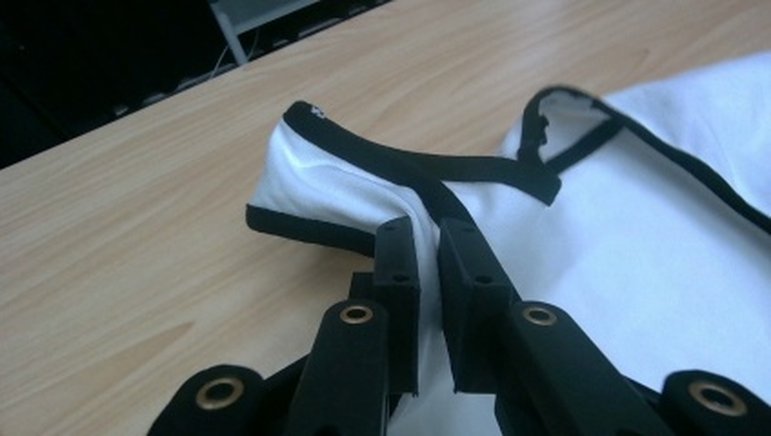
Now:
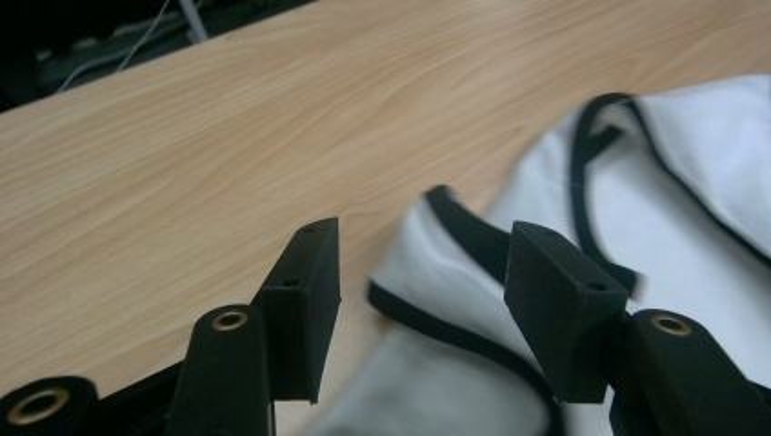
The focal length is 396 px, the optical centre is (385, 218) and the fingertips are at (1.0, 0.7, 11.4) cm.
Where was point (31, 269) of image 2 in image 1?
[54, 278]
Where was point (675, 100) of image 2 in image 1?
[679, 83]
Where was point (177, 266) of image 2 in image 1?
[176, 271]
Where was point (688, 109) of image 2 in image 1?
[694, 91]
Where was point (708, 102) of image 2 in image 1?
[715, 82]
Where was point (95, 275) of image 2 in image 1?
[105, 282]
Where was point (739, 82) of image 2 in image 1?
[753, 59]
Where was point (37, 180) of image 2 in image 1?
[70, 201]
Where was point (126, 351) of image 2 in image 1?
[122, 350]
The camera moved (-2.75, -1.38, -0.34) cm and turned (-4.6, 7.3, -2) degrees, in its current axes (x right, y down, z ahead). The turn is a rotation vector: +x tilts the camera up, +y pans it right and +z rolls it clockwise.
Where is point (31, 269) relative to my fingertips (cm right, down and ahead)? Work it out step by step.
Same point in image 1: (54, 278)
Lens distortion: small
With the camera's turn undone = (54, 278) rotated by (4.6, -7.3, 2) degrees = (-41, 237)
Disparity in x = -41 - 31 = -72 px
Pixels from centre = -41 - 385 = -426 px
Depth = (focal length × move right - pixels from centre × move ahead) / disparity = (396 × (-2.75) - (-426) × (-0.34)) / (-72) = (-1089 - 144.84) / (-72) = -1233.84 / (-72) = 17.1 cm
Right of the camera = (x - centre x) × depth / focal length = (31 - 385) × 17.1 / 396 = -15.3 cm
Down from the camera = (y - centre y) × depth / focal length = (269 - 218) × 17.1 / 396 = 2.2 cm
Offset = (right, down, depth) - fingertips = (-15.3, 2.2, 17.1) - (1.0, 0.7, 11.4) = (-16.3, 1.5, 5.7) cm
Is that point where the fingertips would close? no
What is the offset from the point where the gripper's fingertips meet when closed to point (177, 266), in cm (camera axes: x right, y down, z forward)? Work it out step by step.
Same point in image 1: (176, 271)
Lens distortion: small
With the camera's turn undone = (176, 271) rotated by (4.6, -7.3, 2) degrees = (107, 233)
Disparity in x = 107 - 177 = -70 px
Pixels from centre = 107 - 385 = -278 px
Depth = (focal length × move right - pixels from centre × move ahead) / disparity = (396 × (-2.75) - (-278) × (-0.34)) / (-70) = (-1089 - 94.52) / (-70) = -1183.52 / (-70) = 16.9 cm
Right of the camera = (x - centre x) × depth / focal length = (177 - 385) × 16.9 / 396 = -8.9 cm
Down from the camera = (y - centre y) × depth / focal length = (266 - 218) × 16.9 / 396 = 2.0 cm
Offset = (right, down, depth) - fingertips = (-8.9, 2.0, 16.9) - (1.0, 0.7, 11.4) = (-9.9, 1.3, 5.5) cm
Is that point where the fingertips would close? no
